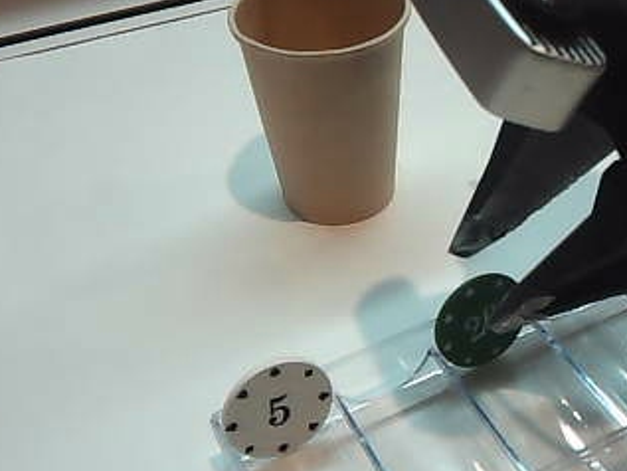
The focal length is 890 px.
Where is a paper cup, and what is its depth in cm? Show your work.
Position in the image: (321, 90)
Edges: (254, 96), (398, 96)
Apparent size = 398 - 254 = 144 px
Actual size ≈ 5.9 cm
Distance from the camera = focal length · actual size / apparent size = 890 · 5.9 / 144 = 36.5 cm
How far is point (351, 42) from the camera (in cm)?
40.4
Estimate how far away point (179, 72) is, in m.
0.51
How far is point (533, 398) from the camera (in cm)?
32.7
